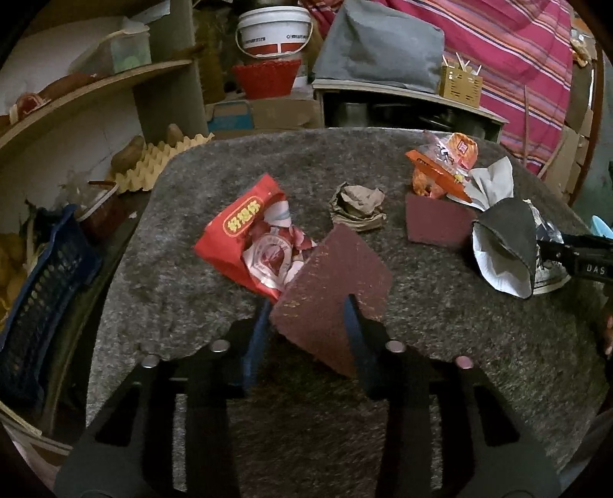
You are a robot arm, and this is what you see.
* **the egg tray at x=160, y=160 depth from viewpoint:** 53 cm
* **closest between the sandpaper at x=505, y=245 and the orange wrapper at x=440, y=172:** the sandpaper
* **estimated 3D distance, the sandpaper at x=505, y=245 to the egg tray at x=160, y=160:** 72 cm
